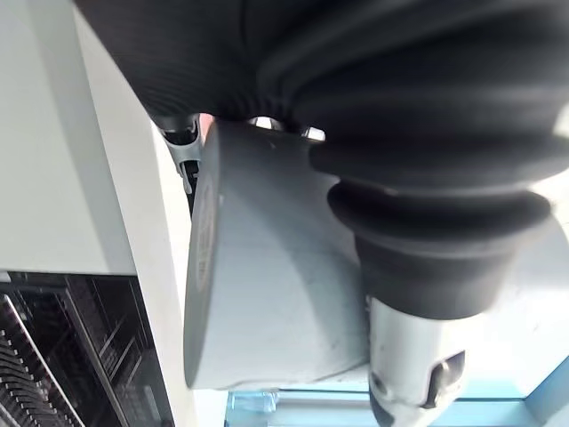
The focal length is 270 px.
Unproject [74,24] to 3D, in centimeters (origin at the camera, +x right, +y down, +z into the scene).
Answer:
(-12.8, -11.5, 15.6)

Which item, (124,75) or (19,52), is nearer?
(124,75)

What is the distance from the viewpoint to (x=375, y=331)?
0.08 m

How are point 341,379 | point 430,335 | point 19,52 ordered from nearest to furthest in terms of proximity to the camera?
point 430,335 → point 341,379 → point 19,52

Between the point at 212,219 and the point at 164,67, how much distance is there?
4.2cm

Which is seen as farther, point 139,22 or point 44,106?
point 44,106

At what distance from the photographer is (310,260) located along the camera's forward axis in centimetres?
7.9

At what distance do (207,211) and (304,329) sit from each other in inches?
1.77

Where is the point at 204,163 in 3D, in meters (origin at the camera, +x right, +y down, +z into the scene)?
(-0.031, -0.021, 0.097)

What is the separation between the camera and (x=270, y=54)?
0.202ft

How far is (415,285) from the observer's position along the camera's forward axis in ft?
0.21

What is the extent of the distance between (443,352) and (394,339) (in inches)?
0.45

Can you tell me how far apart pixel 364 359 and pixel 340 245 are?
1.44 inches

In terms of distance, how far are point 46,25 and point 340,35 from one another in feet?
0.70

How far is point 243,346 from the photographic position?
73 millimetres

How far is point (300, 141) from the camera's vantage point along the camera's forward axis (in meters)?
0.09

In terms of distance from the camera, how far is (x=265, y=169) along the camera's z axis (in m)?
0.08

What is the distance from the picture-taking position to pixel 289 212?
3.12 inches

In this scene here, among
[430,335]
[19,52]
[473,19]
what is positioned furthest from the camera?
[19,52]

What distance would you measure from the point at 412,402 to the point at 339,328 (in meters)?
0.03

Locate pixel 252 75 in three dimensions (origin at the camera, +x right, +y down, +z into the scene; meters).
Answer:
(-0.010, -0.039, 0.071)

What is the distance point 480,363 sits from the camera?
0.09m

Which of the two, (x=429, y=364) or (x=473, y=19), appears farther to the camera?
(x=429, y=364)
